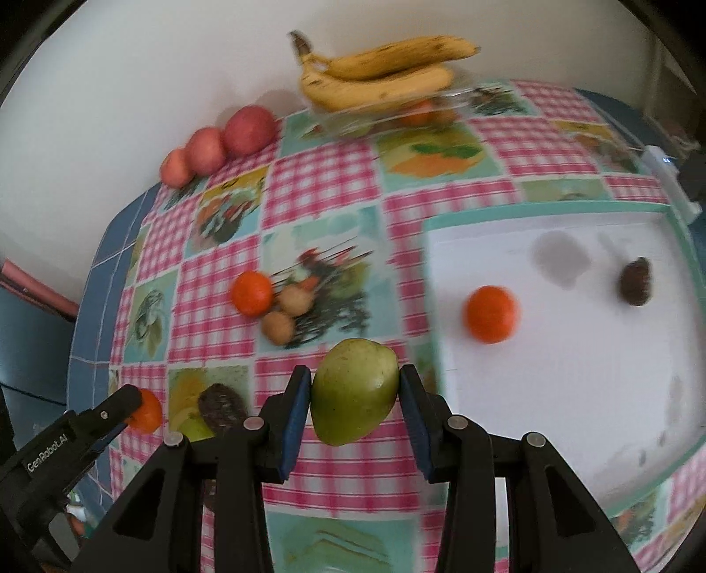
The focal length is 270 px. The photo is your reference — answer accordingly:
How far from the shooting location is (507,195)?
19.1cm

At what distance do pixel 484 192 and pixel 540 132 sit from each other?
0.494 feet

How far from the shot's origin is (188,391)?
0.218 m

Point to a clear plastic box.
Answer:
(397, 115)

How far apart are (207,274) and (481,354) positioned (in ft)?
0.877

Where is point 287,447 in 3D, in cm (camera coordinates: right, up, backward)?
(-2.0, -4.4, -7.3)

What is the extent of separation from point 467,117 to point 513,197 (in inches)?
5.80

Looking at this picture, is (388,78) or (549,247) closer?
(549,247)

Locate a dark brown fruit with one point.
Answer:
[634,282]

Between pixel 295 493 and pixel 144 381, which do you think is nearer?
pixel 295 493

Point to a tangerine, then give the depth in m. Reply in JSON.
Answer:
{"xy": [490, 313], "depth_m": 0.142}

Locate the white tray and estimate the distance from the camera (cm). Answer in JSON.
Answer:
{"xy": [574, 396], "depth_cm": 12.9}

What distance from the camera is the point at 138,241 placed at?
35.1 cm

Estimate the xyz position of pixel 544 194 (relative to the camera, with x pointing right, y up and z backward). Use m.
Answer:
(0.170, 0.096, -0.180)

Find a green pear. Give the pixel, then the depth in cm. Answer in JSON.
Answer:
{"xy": [355, 392], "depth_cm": 10.4}

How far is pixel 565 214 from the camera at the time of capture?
0.523ft

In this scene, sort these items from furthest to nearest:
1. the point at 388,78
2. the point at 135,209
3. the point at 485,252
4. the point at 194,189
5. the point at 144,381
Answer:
the point at 135,209 > the point at 194,189 > the point at 144,381 > the point at 388,78 > the point at 485,252

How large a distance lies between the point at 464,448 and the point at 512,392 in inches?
4.28

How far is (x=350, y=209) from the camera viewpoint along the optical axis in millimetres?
230

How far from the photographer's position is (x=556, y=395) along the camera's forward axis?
0.134 meters

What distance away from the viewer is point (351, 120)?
23.5cm

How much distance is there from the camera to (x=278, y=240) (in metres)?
0.243
